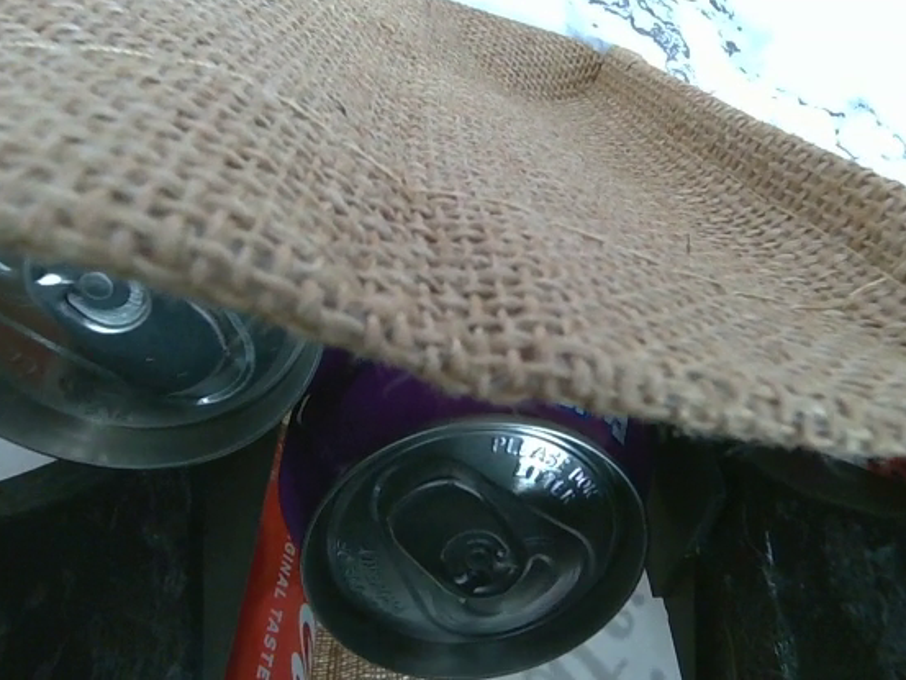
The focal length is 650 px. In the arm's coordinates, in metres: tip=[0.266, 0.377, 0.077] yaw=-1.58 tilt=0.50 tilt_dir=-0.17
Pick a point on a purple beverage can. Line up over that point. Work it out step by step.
Purple beverage can: at (474, 566)
Going straight down, the gripper lands at: (447, 368)
Offset right in the image ≈ 0.000 m
Offset up in the image ≈ 0.001 m
Image right, in the arm's axes = (cos(yaw), sin(yaw)) = (cos(-1.58), sin(-1.58)) = (-0.009, -1.000)
Image up, in the arm's axes = (-sin(yaw), cos(yaw)) = (1.000, -0.009)
Move = offset right × image right + offset up × image up = 0.000 × (-0.009, -1.000) + 0.001 × (1.000, -0.009) = (0.001, 0.000) m
Goal = tip + move = (0.266, 0.377) + (0.001, 0.000) = (0.267, 0.377) m
Length of the move = √(0.001² + 0.000²) = 0.001 m
Lined up before the move (within 0.02 m)? 0.001 < 0.02, so yes
